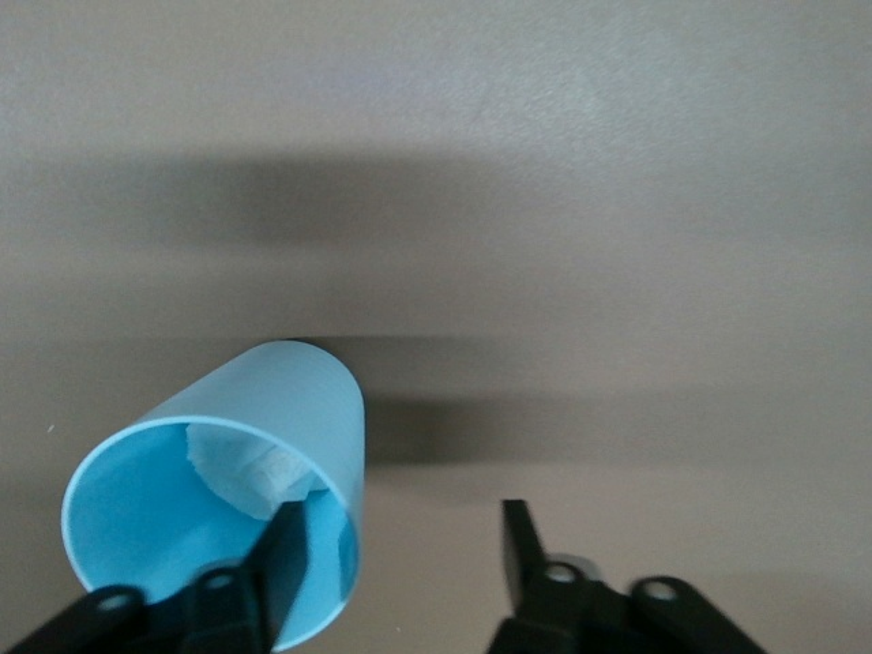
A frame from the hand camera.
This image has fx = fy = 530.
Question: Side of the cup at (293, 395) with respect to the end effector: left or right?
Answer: left

